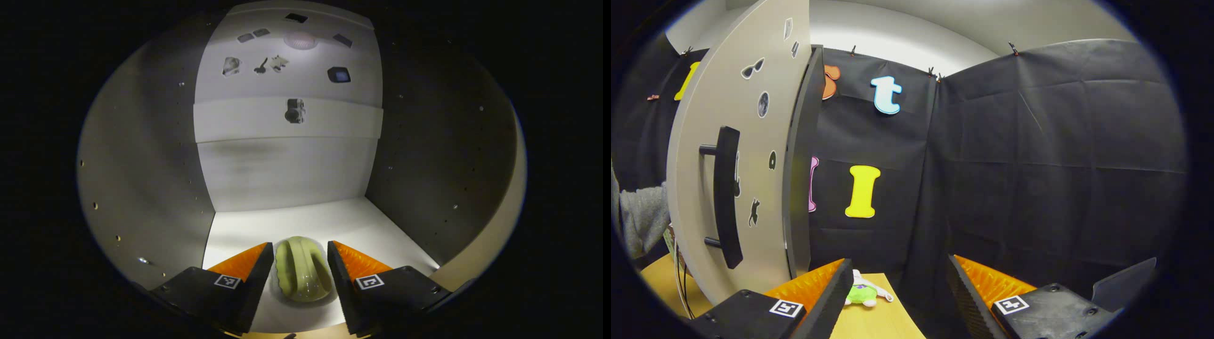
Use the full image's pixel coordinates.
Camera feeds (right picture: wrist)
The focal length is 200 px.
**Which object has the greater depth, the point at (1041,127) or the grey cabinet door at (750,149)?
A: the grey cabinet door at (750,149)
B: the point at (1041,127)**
B

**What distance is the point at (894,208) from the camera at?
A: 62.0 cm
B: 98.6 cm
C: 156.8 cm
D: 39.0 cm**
B

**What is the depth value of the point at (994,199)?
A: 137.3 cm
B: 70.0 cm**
B

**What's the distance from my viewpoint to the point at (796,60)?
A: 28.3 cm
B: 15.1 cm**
A

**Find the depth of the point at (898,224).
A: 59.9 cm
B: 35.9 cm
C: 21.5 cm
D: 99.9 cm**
D

